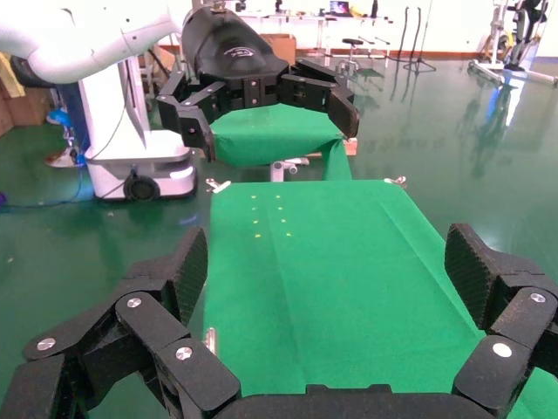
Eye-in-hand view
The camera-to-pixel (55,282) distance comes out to 5.4 ft.
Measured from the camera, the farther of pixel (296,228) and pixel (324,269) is pixel (296,228).
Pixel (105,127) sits 6.4 ft from the camera.
